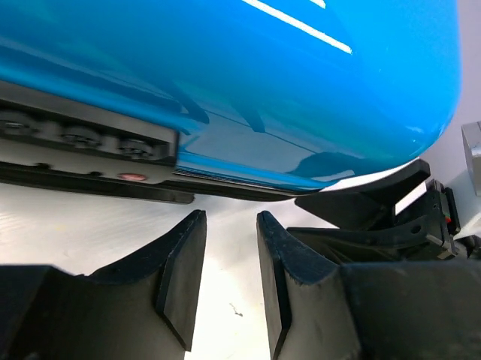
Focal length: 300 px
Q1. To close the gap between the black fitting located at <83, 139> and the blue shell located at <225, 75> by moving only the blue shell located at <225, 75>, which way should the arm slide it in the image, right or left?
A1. Left

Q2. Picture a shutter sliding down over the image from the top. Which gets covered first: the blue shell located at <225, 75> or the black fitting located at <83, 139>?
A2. The blue shell

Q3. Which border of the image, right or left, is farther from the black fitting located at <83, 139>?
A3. Right

